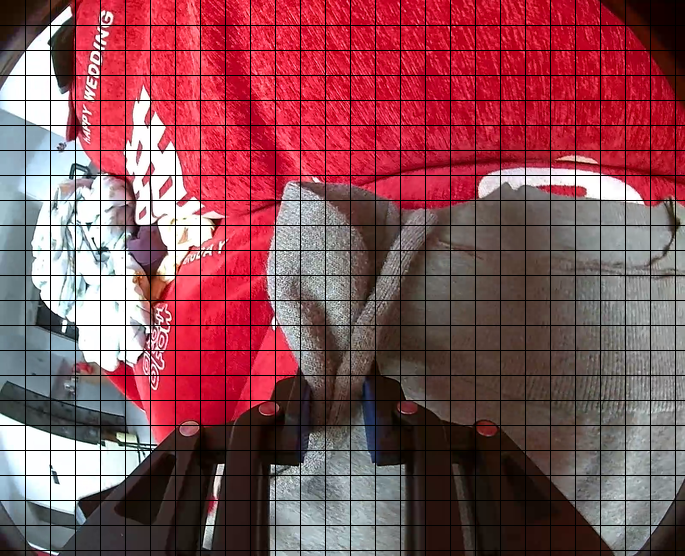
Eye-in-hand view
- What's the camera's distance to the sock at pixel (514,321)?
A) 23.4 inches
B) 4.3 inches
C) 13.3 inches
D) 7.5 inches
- B)
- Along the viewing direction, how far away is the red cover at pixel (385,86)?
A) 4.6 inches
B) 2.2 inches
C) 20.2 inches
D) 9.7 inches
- A)
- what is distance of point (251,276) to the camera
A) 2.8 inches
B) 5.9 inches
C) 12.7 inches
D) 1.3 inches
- C)
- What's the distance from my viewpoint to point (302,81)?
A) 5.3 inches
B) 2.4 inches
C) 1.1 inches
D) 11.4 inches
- A)
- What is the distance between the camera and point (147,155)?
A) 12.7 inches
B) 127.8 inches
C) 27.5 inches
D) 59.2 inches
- A)
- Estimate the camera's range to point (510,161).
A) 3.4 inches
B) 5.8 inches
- B)
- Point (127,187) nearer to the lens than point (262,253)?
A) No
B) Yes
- A)
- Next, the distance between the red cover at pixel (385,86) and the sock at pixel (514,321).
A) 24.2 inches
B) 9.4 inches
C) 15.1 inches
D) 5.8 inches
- D)
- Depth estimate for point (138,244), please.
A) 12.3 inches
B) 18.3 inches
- B)
